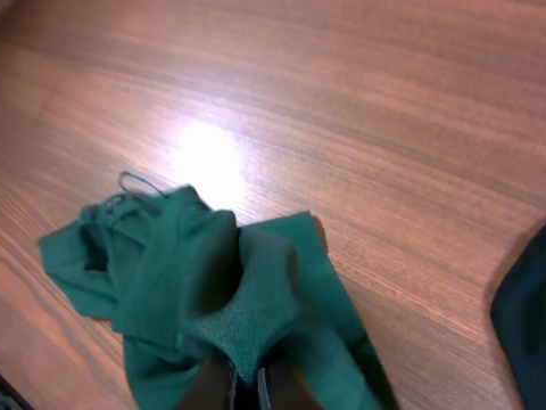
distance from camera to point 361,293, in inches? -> Depth: 16.1 inches.
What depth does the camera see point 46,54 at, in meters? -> The camera is 0.651 meters from point 46,54.
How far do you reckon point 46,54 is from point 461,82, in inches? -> Best guess: 27.0 inches.
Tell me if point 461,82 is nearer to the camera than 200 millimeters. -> no
